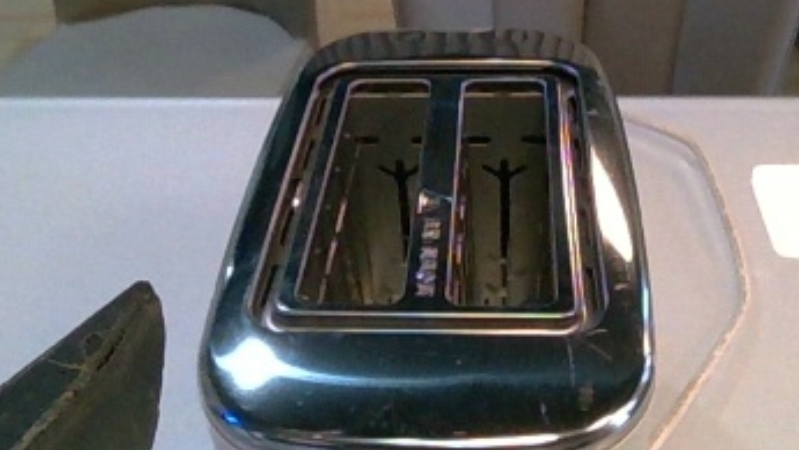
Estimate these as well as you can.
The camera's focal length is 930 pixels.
L/R of the toaster at (429, 244) w.r.t. gripper = left
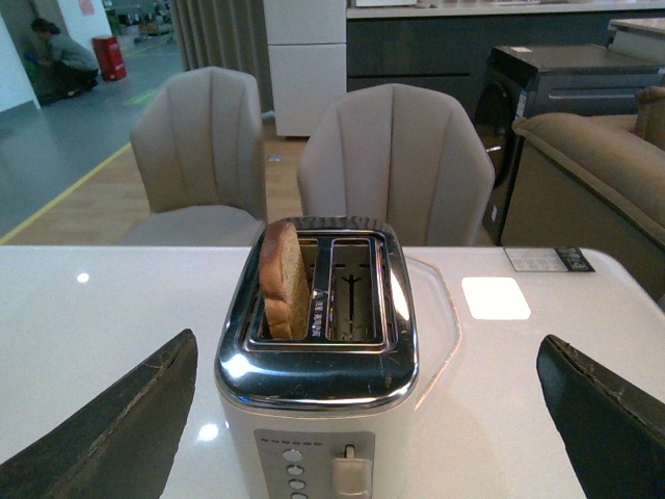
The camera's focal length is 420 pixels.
L/R of the toaster at (323, 406) w.r.t. gripper = left
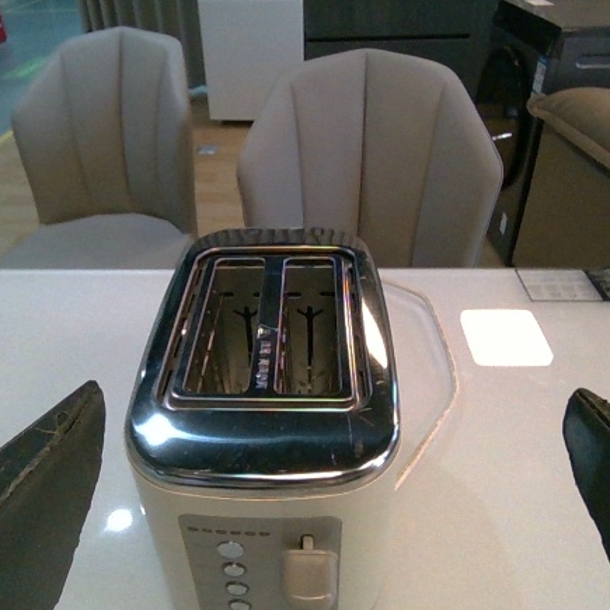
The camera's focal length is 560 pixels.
L/R of the toaster at (265, 428) w.r.t. gripper = left
